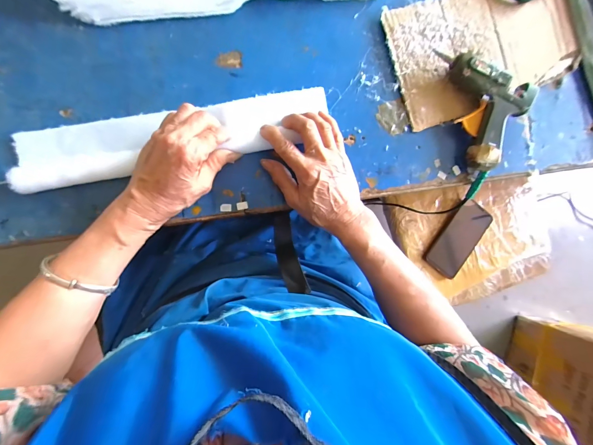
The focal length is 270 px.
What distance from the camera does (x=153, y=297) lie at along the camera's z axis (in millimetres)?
357

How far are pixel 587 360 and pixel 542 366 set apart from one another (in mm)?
140

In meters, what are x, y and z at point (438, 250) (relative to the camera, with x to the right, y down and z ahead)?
(0.301, 0.060, 0.573)

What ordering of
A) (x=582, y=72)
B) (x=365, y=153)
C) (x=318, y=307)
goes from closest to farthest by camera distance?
(x=318, y=307), (x=365, y=153), (x=582, y=72)

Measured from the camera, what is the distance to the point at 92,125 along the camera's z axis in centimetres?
29.0

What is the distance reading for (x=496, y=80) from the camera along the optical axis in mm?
318

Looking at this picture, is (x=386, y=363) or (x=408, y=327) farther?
(x=408, y=327)

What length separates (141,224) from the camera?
25.8cm

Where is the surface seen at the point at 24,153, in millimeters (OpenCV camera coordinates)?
(-281, -71, 280)

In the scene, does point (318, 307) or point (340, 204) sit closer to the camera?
point (318, 307)

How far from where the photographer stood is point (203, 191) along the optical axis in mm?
284

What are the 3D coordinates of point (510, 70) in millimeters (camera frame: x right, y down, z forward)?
(279, -197, 352)

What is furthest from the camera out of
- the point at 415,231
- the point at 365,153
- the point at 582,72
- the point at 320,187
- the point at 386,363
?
the point at 415,231

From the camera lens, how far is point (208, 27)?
30.5cm

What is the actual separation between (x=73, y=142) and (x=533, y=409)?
0.47 meters

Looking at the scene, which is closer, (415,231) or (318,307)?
(318,307)

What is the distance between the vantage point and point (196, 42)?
1.006 feet

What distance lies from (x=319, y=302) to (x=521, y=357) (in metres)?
1.27

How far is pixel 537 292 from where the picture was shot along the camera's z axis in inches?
45.51

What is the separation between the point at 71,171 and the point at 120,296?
0.635 ft

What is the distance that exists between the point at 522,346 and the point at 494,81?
1.18 m

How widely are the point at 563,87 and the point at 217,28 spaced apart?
46.4cm

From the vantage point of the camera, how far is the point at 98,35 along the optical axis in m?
0.29
